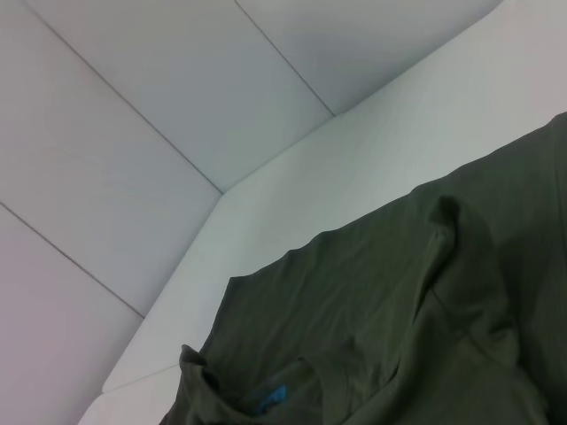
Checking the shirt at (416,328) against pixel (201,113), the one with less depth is the shirt at (416,328).
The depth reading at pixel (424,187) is 0.626 m.
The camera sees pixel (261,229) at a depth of 0.964 m.
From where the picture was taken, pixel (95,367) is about 1.051 m away.
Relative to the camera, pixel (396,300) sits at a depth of 0.439 m.
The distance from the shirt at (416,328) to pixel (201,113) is 0.979 m.
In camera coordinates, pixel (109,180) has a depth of 1.198 m.
